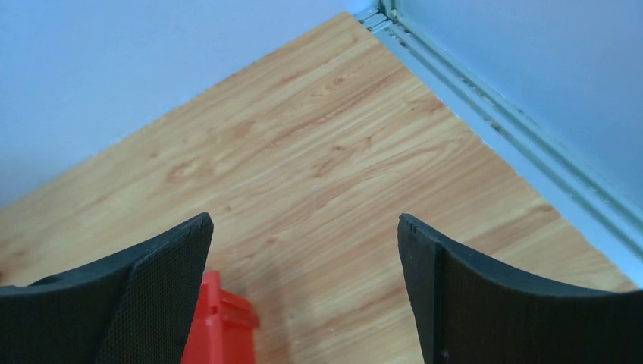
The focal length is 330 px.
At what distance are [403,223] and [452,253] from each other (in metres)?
0.047

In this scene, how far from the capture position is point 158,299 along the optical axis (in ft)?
0.321

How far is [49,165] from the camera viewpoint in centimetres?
56.0

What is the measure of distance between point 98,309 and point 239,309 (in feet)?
0.797

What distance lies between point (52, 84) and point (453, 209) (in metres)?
0.572

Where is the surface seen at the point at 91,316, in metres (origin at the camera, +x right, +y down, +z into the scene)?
(-0.049, 0.029, 0.069)

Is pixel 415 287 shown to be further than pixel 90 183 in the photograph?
No

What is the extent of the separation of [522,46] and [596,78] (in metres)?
0.085

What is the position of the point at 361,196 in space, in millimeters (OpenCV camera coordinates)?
(48, 18, 368)

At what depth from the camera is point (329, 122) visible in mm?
441

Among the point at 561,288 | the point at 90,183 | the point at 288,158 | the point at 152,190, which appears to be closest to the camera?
the point at 561,288

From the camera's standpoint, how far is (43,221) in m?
0.524

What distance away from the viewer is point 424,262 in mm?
112

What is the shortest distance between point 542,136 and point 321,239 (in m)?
0.281

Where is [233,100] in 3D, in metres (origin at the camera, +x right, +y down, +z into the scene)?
(-0.138, -0.130, 0.530)

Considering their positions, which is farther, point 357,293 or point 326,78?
point 326,78

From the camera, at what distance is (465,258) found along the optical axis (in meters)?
0.092

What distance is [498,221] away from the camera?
308 mm

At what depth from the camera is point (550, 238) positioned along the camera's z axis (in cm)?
28.7

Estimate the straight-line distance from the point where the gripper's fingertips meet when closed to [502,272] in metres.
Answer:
0.085

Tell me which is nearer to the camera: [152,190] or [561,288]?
[561,288]

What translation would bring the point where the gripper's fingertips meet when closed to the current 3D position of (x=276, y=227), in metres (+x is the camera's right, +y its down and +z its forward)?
(-0.043, 0.035, 0.233)

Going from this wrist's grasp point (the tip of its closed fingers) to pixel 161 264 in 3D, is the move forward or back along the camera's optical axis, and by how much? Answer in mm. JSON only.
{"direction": "back", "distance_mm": 49}

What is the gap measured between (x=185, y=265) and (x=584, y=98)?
0.380 meters

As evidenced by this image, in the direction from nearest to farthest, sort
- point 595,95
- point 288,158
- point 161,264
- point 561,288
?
point 561,288 < point 161,264 < point 595,95 < point 288,158

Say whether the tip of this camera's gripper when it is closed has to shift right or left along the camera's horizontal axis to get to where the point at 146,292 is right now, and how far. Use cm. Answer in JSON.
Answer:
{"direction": "left", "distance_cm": 4.3}

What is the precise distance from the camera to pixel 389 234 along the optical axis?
335mm
